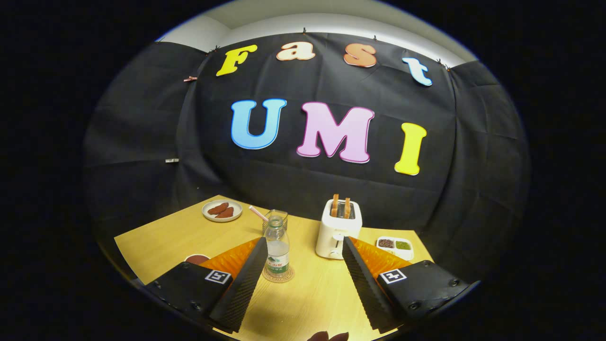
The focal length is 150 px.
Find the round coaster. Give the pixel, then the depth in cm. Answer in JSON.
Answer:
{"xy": [285, 278], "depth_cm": 31.2}

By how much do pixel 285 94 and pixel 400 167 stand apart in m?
0.697

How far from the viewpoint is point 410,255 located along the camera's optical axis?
393 millimetres

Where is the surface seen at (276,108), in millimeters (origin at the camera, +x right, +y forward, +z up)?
(-154, 690, 387)

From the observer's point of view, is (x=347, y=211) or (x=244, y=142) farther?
(x=244, y=142)

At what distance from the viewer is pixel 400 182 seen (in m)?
0.651

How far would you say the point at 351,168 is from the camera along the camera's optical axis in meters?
0.679

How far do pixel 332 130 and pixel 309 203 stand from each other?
1.356ft

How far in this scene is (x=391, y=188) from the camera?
665mm

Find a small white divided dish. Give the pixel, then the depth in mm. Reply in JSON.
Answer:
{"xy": [396, 247], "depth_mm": 456}

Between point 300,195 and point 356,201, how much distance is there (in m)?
0.270

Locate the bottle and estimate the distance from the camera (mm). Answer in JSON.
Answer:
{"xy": [277, 251], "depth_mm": 280}

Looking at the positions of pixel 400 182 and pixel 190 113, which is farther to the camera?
pixel 190 113

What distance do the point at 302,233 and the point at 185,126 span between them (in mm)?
1082

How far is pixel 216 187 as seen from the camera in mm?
895

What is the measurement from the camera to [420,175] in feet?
2.061

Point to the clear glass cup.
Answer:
[284, 217]

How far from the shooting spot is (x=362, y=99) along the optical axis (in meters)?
0.617

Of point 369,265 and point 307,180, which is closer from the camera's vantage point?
point 369,265

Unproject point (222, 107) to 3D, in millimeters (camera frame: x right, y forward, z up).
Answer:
(-513, 746, 481)

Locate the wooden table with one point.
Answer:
[156, 246]

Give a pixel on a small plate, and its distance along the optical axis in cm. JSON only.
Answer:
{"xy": [222, 210], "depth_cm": 63.5}

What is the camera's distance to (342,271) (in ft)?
1.122
